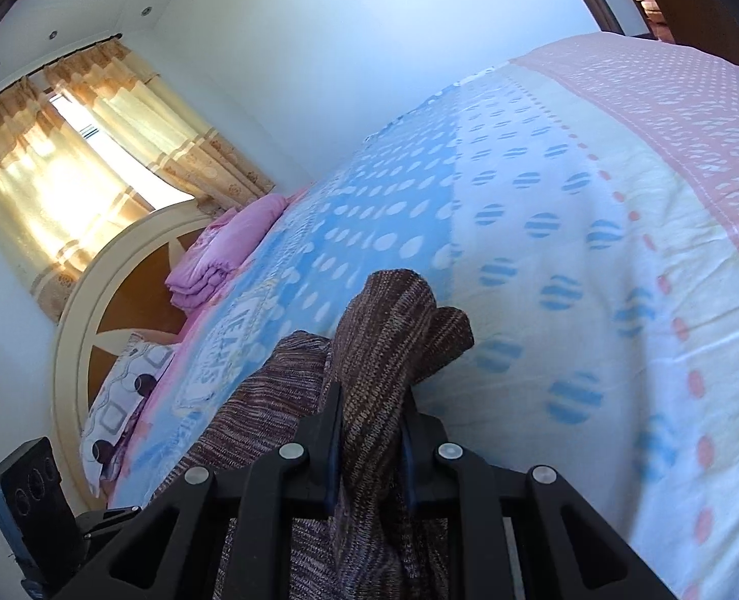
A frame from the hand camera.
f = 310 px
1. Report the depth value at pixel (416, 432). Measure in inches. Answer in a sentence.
Judging by eye, pixel (416, 432) is 3.2 inches from the camera.
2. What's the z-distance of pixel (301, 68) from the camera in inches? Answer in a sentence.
From the lens, pixel (301, 68) is about 66.5 inches away.
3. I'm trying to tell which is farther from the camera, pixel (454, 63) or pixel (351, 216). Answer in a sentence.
From the camera's viewpoint, the farther of pixel (454, 63) and pixel (351, 216) is pixel (454, 63).
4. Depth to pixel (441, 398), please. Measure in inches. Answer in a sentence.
Pixel (441, 398) has a depth from the camera of 6.7 inches.
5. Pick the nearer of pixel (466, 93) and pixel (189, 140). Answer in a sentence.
Of pixel (466, 93) and pixel (189, 140), nearest the camera position is pixel (466, 93).
